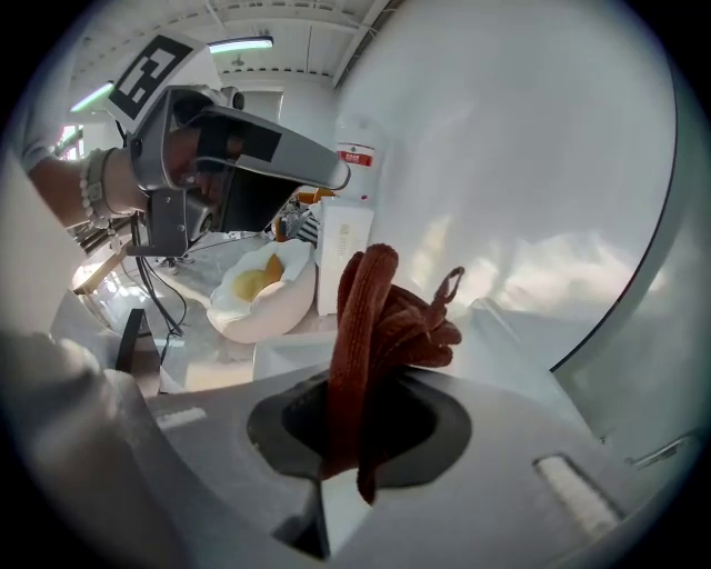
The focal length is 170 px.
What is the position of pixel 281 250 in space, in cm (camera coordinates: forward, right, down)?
(131.5, -63.0, -22.7)

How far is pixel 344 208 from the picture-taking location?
90.7 centimetres

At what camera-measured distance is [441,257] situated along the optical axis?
54.0 cm

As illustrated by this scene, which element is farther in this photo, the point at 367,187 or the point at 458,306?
the point at 367,187

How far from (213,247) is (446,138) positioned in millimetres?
2725

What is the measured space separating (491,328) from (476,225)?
283 millimetres

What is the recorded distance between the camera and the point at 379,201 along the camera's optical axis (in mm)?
968

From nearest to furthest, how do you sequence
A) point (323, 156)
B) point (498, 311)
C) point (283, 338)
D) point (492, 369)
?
point (323, 156)
point (283, 338)
point (492, 369)
point (498, 311)

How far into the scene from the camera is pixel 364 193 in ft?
3.096

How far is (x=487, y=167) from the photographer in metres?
0.345

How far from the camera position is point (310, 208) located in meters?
1.649

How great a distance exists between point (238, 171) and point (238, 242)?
8.480 feet

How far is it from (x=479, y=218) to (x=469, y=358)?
370mm

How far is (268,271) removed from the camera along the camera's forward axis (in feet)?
4.043

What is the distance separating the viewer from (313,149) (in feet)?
0.309

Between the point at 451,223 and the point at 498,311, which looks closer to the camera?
the point at 498,311

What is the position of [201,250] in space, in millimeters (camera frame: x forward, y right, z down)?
(1782, -2122, -371)
